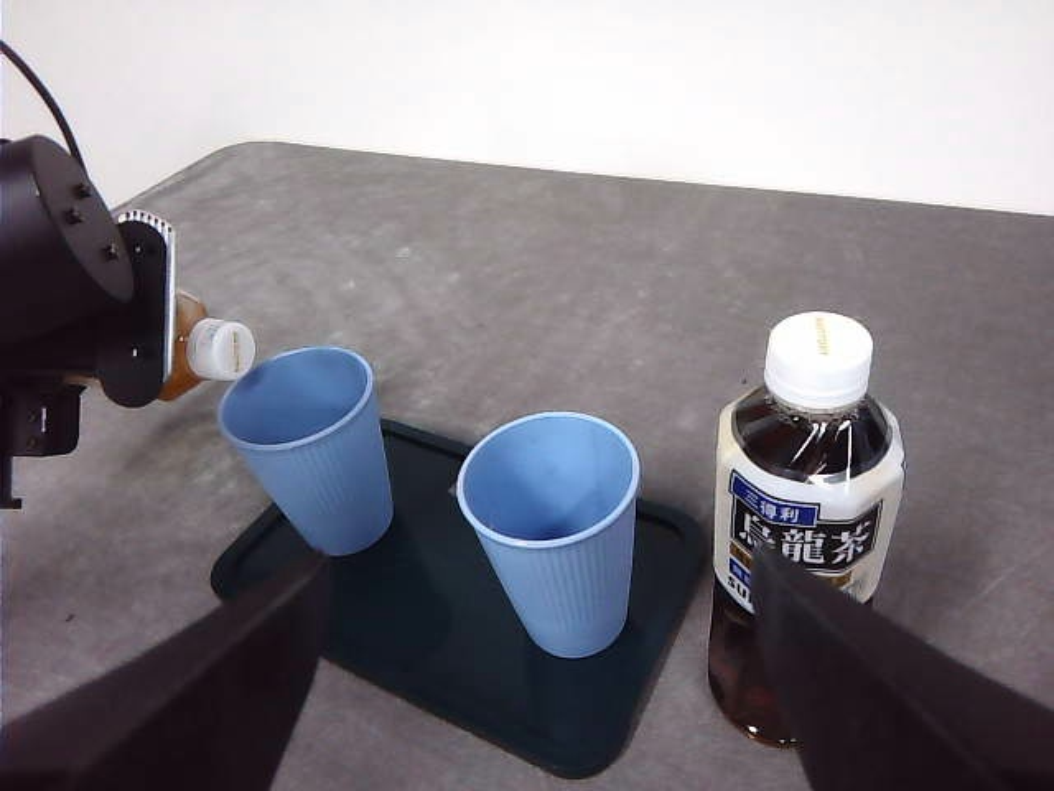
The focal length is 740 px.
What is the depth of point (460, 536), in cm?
44.7
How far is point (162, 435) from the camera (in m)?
0.56
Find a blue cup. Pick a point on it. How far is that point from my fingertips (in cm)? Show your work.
Where the fingertips would meet: at (546, 571), depth ≈ 12.3 cm
Blue cup: at (302, 421), depth ≈ 44.3 cm
Forward = object depth - fingertip depth = 44.3 - 12.3 = 32.0 cm
Right of the fingertips ≈ -14.3 cm
Down from the fingertips ≈ -1.3 cm
Distance = √(forward² + right² + down²) = √(32.0² + (-14.3)² + (-1.3)²) = 35.1 cm
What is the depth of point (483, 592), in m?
0.41
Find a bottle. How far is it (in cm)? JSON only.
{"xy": [811, 452], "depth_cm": 23.8}
